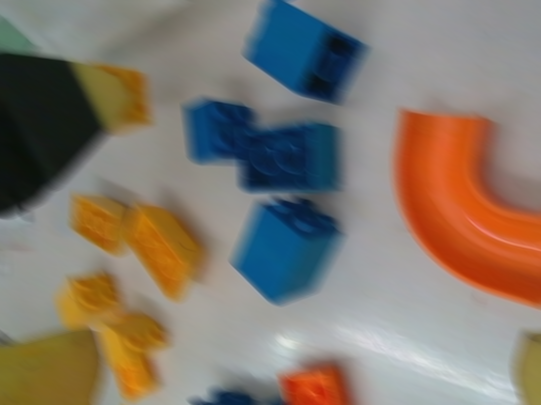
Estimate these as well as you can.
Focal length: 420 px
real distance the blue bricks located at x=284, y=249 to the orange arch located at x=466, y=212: 81 millimeters
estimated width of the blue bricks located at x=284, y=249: 43 millimeters
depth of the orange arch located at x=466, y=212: 162 millimeters
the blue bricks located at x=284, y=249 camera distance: 195 millimeters
